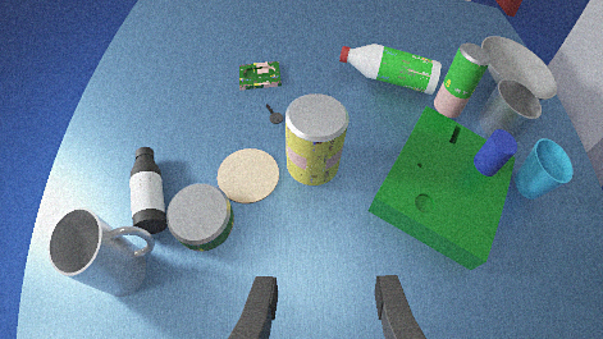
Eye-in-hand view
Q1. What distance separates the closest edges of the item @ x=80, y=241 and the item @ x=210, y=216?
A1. approx. 2.5 centimeters

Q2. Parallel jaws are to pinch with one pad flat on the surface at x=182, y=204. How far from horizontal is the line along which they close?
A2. approx. 90 deg

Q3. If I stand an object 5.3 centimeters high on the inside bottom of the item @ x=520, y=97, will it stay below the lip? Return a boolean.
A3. true

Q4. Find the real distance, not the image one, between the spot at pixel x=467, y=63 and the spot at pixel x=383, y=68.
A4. approx. 14.6 centimeters

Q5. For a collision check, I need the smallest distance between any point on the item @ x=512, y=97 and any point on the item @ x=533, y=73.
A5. approx. 1.8 centimeters

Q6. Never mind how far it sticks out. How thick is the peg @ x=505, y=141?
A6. approx. 4.1 centimeters

